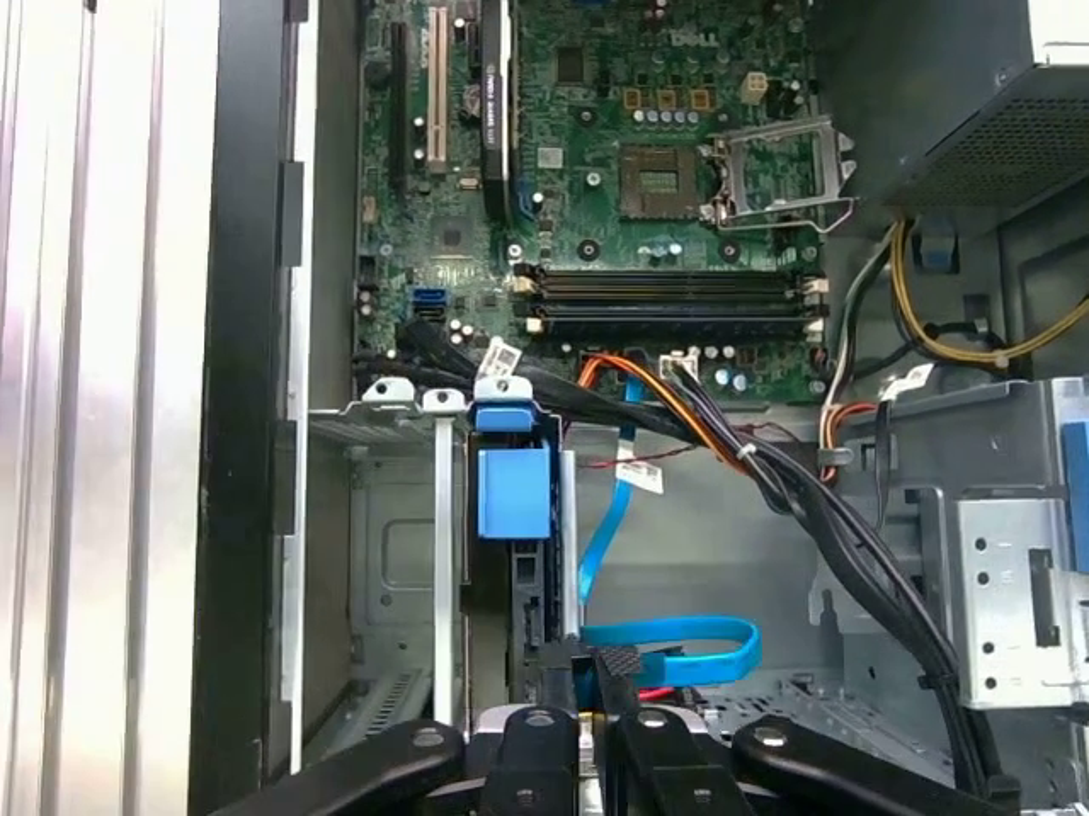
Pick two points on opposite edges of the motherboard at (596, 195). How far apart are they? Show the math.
Actual size ≈ 24.1 cm
Opposite edges: (361, 189), (834, 202)
Apparent size = √((834 − 361)² + (202 − 189)²) = 473 px
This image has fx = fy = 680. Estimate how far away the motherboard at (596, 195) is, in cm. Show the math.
Distance from the camera = focal length × actual size / apparent size = 680 × 24.1 / 473 = 34.6 cm
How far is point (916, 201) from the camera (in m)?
0.326
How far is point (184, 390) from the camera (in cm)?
35.6
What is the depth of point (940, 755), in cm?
26.0
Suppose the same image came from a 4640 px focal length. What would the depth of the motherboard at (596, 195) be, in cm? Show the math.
Distance from the camera = focal length × actual size / apparent size = 4640 × 24.1 / 473 = 236.4 cm
